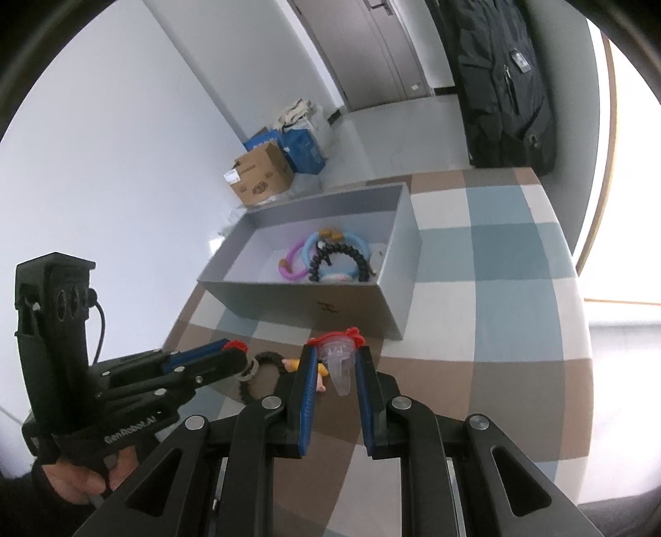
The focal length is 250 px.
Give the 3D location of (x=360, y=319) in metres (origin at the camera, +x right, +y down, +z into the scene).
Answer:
(0.015, 0.020, 0.162)

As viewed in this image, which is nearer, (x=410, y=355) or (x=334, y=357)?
(x=334, y=357)

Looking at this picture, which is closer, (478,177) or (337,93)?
(478,177)

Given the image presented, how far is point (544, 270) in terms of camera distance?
0.146m

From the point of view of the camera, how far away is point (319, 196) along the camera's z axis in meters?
0.213

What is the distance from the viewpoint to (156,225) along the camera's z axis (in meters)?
0.848

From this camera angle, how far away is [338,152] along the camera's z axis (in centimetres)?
150.8

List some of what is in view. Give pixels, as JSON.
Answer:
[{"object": "black bracelet", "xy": [265, 378]}]

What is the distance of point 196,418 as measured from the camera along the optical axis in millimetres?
66

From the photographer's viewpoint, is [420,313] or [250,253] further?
[250,253]

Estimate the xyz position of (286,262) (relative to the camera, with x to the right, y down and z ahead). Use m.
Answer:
(-0.052, -0.025, 0.255)

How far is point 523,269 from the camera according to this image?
155 millimetres

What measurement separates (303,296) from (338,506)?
5.45 inches

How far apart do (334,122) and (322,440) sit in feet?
8.255

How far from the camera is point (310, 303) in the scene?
0.168 meters

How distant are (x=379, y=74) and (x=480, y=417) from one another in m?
2.572

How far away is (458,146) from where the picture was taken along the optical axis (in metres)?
1.066

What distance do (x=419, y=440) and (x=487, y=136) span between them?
0.469 m
